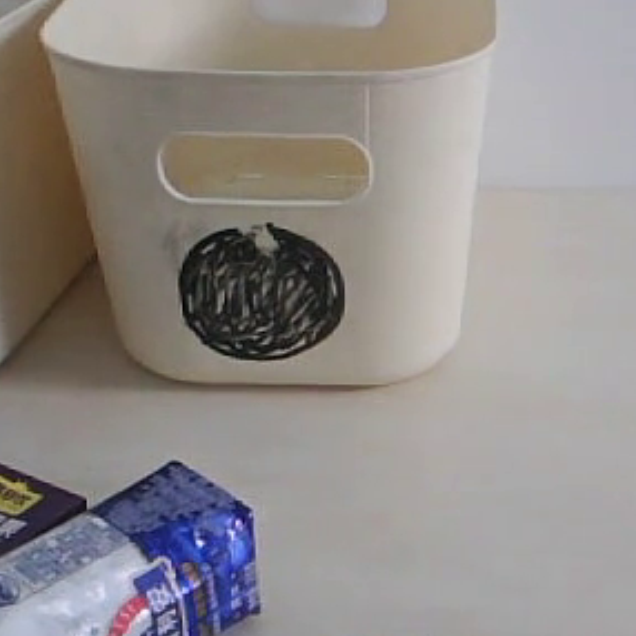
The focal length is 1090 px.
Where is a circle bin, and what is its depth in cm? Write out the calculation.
Pixel: (274, 96)
Edge pixels: (78, 162), (477, 162)
Size in pixels = 477 − 78 = 399 px
Real size ≈ 15.5 cm
Depth = focal length × real size ÷ size in pixels = 1090 × 15.5 ÷ 399 = 42.3 cm
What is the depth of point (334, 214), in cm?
42.5
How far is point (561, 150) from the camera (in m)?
0.649
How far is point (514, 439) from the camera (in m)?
0.455
